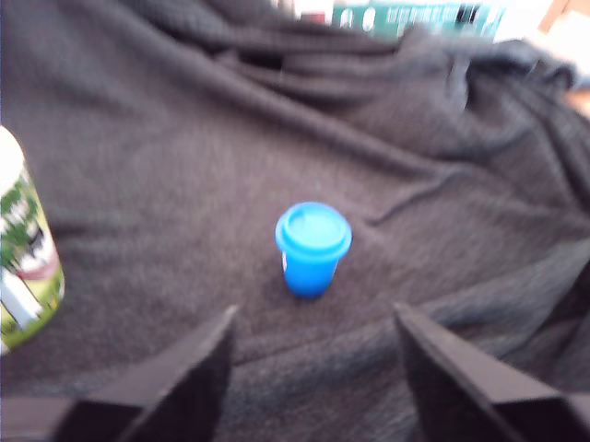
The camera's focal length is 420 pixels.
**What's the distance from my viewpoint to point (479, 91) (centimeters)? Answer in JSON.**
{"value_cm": 35.2}

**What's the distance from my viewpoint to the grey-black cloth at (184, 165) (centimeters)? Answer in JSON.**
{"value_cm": 30.3}

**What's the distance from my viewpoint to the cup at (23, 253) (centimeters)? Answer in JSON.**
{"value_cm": 18.1}

